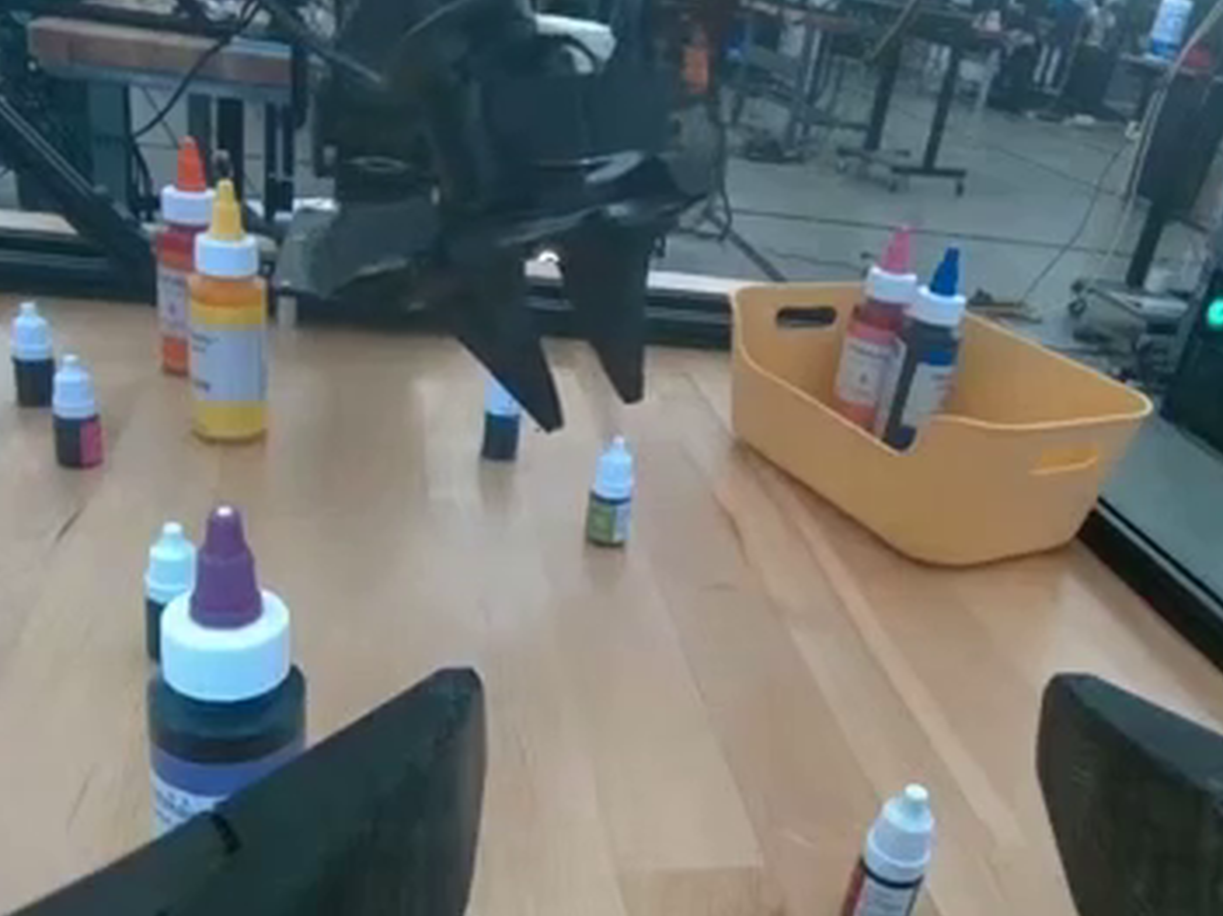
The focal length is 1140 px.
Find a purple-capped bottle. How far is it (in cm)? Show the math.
Pixel: (228, 680)
Edge pixels: (162, 668), (294, 668)
Apparent size = 294 − 162 = 132 px
True size ≈ 2.7 cm
Distance from the camera = focal length × true size / apparent size = 1140 × 2.7 / 132 = 23.3 cm
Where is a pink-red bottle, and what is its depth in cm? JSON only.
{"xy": [879, 315], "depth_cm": 60.1}
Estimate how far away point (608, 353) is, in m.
0.491
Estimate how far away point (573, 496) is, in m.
0.531
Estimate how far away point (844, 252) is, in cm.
333.3
